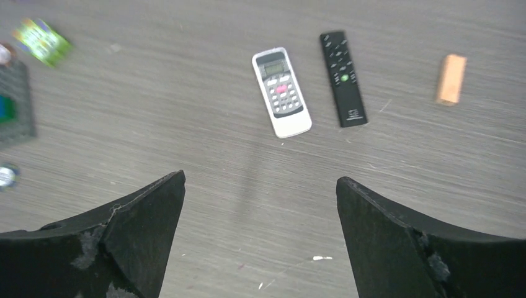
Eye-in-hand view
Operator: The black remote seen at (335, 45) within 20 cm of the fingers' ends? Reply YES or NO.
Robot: NO
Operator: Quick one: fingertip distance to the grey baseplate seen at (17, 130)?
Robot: roughly 43.6 cm
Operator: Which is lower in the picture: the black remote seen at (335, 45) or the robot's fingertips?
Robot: the robot's fingertips
